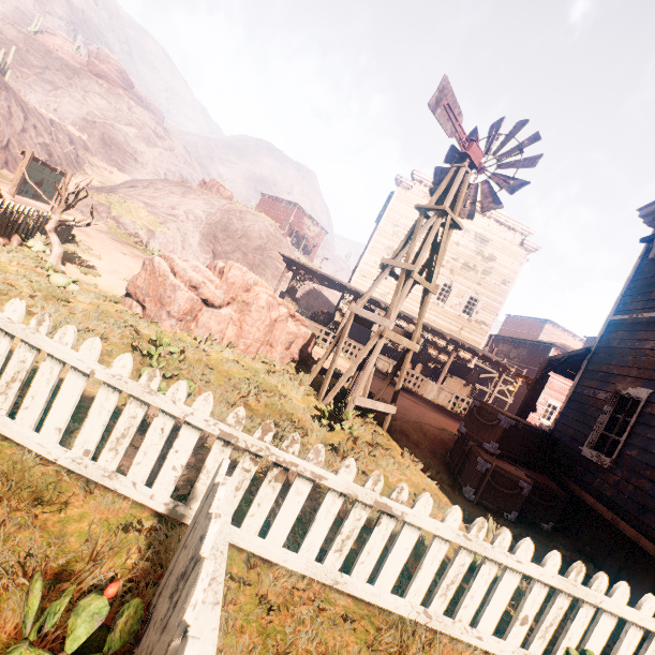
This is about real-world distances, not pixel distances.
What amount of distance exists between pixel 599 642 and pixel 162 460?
427 cm

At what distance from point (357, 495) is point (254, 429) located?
8.67ft

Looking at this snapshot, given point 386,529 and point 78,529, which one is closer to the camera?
point 78,529

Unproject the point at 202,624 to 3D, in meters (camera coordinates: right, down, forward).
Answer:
(-0.44, 1.04, 1.23)

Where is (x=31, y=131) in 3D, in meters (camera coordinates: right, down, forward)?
(-29.31, -19.47, 34.15)

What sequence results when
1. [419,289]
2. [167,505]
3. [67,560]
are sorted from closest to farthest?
1. [67,560]
2. [167,505]
3. [419,289]

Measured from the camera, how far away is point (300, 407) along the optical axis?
24.1 feet

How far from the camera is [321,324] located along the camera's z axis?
22.5 m

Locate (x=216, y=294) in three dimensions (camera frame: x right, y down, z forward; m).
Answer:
(-2.72, -0.82, 8.42)

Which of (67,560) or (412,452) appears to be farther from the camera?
(412,452)

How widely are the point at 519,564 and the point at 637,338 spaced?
714 cm

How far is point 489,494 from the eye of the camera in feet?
21.5

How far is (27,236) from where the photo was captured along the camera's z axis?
371 inches

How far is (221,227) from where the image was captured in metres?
34.2

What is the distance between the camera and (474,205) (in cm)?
857

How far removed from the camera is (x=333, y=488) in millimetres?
2720

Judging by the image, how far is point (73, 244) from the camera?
40.7 feet

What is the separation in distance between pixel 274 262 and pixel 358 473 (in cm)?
3198

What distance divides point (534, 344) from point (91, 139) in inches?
2599

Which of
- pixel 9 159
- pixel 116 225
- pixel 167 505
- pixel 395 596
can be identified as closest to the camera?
pixel 167 505

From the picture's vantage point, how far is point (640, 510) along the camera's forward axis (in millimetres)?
5561

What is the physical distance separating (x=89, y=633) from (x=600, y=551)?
25.6ft

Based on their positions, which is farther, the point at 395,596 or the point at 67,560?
the point at 395,596
